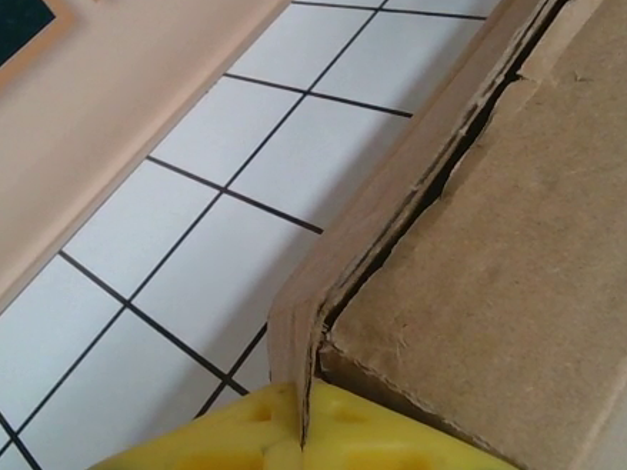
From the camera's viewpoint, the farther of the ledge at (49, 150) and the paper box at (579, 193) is the ledge.
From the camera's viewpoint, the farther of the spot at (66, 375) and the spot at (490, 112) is the spot at (66, 375).
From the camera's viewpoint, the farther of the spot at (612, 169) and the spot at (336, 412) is the spot at (612, 169).
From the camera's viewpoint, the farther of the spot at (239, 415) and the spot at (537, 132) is the spot at (537, 132).
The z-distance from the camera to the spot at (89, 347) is 350 millimeters.
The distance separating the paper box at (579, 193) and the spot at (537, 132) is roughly 17 millimeters.
